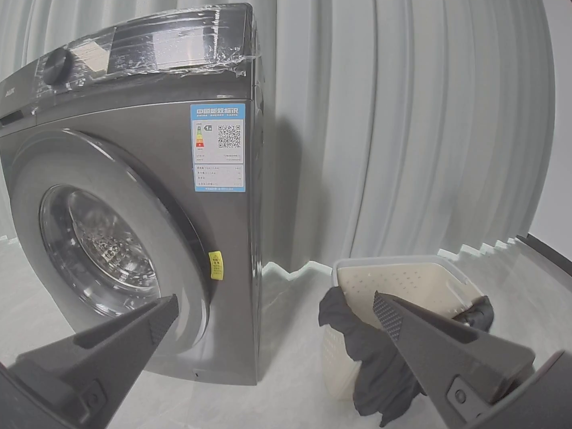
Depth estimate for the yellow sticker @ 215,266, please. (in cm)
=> 30.7 cm.
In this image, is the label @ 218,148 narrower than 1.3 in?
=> No.
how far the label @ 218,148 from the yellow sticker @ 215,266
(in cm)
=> 17.9 cm.
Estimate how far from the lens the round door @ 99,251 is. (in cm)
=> 40.7 cm.
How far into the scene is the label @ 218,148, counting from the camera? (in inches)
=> 9.8 in.
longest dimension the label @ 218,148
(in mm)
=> 109 mm.
